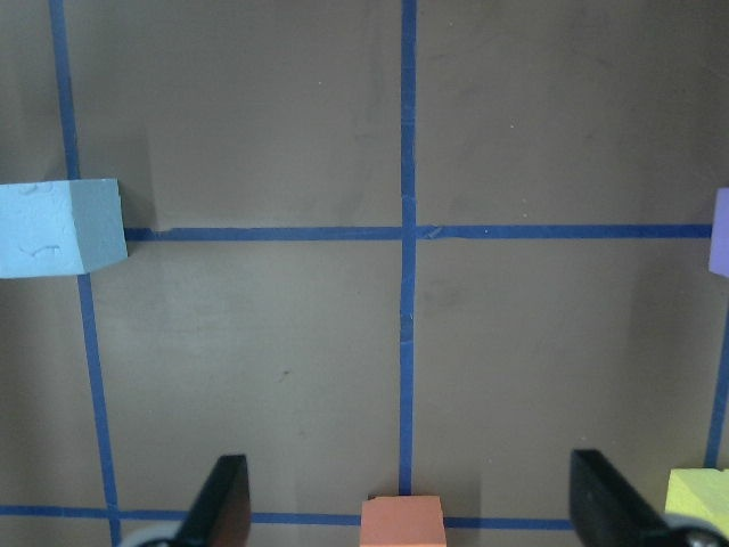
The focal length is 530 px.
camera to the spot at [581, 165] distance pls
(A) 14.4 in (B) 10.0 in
A
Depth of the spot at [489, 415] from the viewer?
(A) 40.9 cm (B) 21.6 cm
A
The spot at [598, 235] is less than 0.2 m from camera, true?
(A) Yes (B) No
B
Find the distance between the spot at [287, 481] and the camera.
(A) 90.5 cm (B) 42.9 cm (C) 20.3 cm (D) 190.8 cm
B
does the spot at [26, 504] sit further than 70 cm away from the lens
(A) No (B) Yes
A
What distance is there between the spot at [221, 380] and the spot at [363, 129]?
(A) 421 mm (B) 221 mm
B
